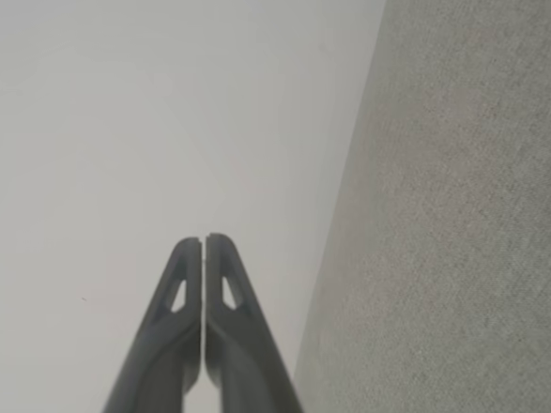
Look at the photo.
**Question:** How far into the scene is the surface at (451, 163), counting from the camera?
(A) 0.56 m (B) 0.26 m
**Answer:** (B) 0.26 m

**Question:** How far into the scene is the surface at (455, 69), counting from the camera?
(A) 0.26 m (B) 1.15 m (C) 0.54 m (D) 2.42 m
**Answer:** (A) 0.26 m

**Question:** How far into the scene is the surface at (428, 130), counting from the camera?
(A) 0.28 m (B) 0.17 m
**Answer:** (A) 0.28 m

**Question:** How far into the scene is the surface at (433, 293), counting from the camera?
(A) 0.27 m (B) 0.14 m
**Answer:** (A) 0.27 m

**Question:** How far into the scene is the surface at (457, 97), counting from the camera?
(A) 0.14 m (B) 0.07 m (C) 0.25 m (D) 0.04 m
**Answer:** (C) 0.25 m

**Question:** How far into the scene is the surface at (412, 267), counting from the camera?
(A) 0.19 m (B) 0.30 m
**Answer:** (B) 0.30 m

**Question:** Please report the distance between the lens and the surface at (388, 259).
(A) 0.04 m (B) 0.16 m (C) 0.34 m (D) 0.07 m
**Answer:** (C) 0.34 m

